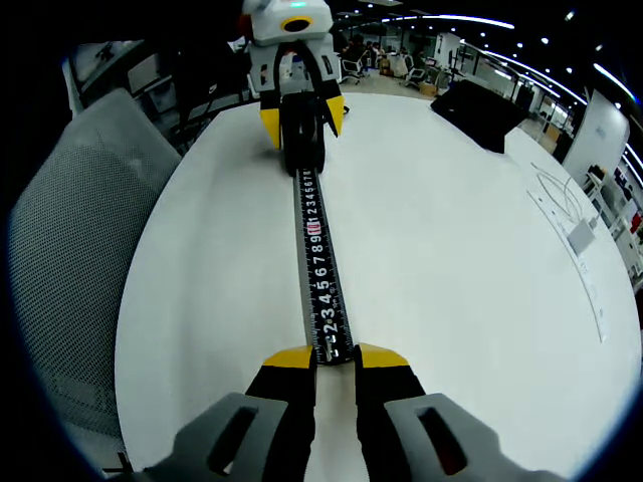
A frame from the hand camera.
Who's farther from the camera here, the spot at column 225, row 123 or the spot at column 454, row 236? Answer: spot at column 225, row 123
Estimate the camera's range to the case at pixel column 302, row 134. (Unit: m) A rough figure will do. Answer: 0.19
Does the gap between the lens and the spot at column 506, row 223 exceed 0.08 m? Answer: Yes.
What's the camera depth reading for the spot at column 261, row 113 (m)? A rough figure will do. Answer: 0.19
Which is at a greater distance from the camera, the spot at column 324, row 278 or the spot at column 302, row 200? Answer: spot at column 302, row 200
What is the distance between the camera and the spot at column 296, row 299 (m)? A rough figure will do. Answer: 0.15
